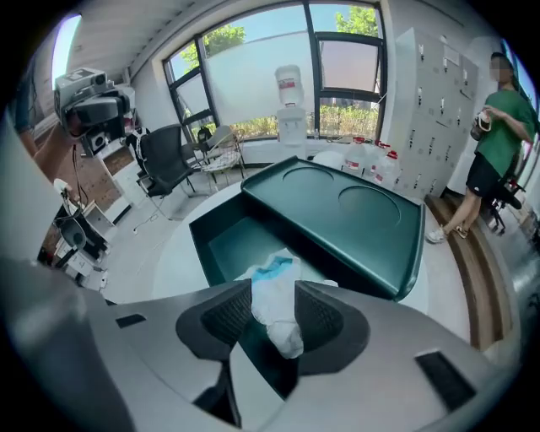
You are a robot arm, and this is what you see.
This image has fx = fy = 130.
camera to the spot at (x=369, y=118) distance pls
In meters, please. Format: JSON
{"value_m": 1.382}
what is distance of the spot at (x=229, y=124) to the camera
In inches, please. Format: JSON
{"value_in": 81.8}
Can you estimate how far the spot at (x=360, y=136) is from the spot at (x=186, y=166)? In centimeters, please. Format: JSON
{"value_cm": 263.7}
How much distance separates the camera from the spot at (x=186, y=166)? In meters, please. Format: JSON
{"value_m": 1.375}
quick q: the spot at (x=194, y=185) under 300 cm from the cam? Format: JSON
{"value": true}
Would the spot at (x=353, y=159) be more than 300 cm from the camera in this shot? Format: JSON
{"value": false}
